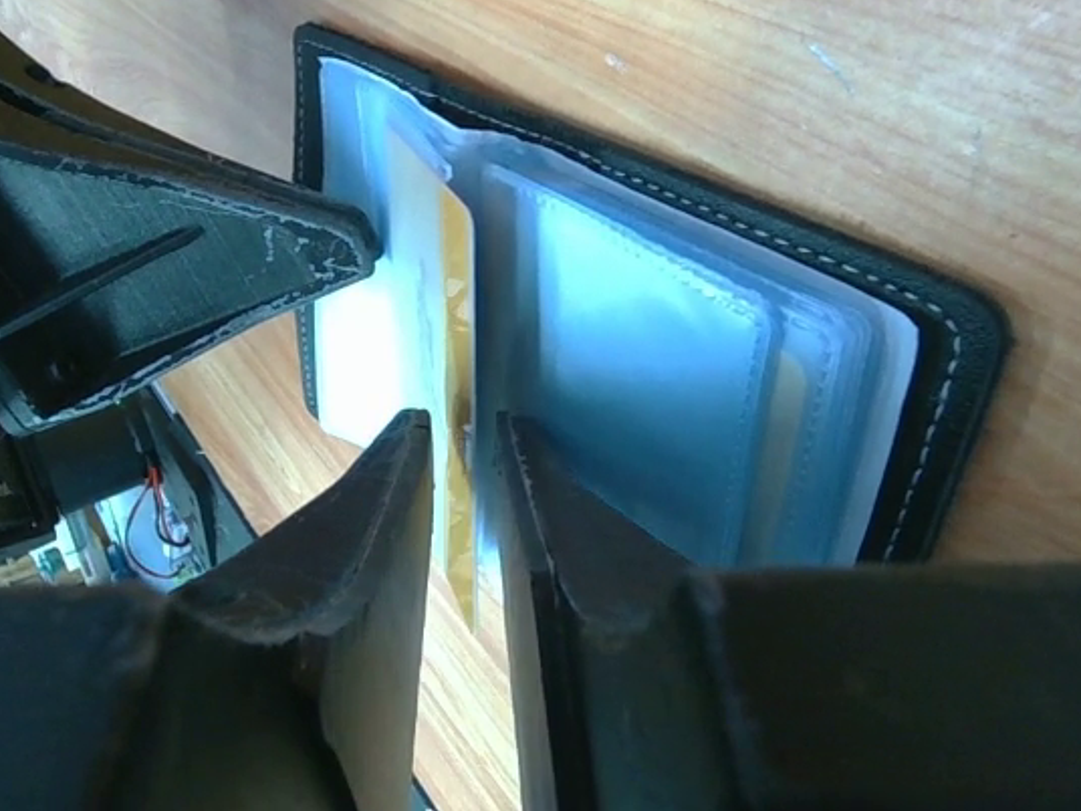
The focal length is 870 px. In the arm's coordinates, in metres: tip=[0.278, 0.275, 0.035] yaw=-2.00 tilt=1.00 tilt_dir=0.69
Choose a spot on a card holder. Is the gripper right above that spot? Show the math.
Card holder: pixel (749, 364)
Spot straight below the gripper: (467, 416)
Offset right in the image ≈ 0.051 m
Offset up in the image ≈ 0.034 m
Image right, in the arm's axes = (cos(yaw), sin(yaw)) = (cos(-2.00), sin(-2.00)) = (-0.416, -0.909)
Image up, in the arm's axes = (-sin(yaw), cos(yaw)) = (0.909, -0.416)
Move = offset right × image right + offset up × image up = 0.051 × (-0.416, -0.909) + 0.034 × (0.909, -0.416) = (0.010, -0.061) m
Goal = tip + move = (0.278, 0.275) + (0.010, -0.061) = (0.288, 0.214) m
Length of the move = √(0.010² + (-0.061)²) = 0.062 m
Lined up (within 0.02 m)? 0.062 ≥ 0.02, so no
